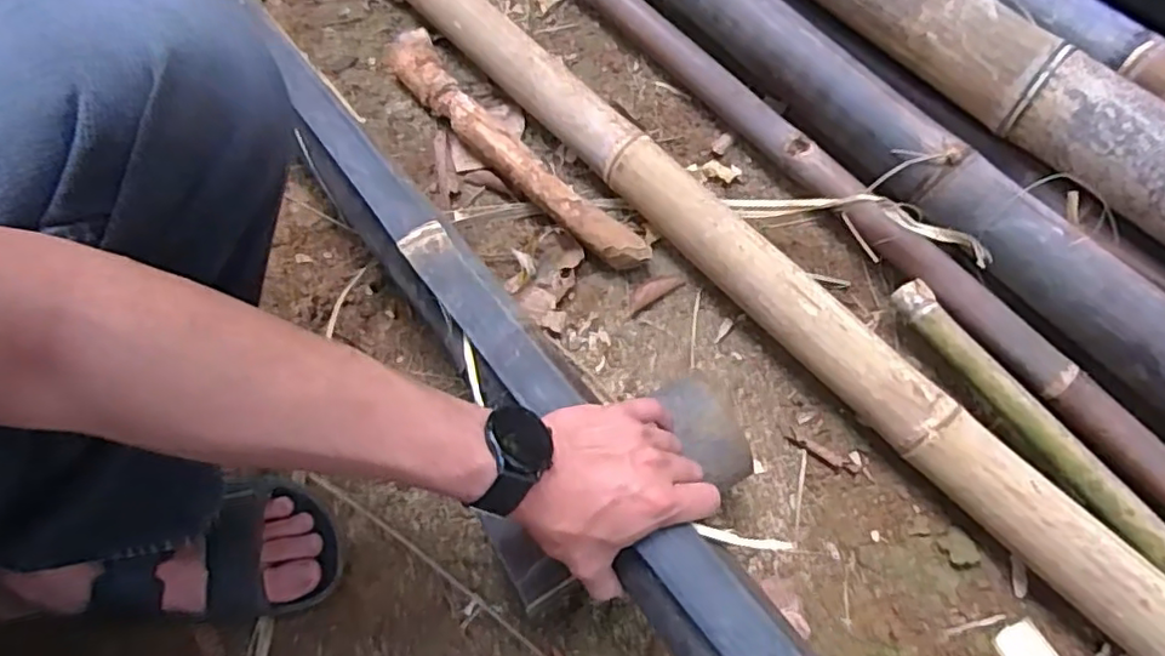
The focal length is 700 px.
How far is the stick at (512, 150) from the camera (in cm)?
75.9
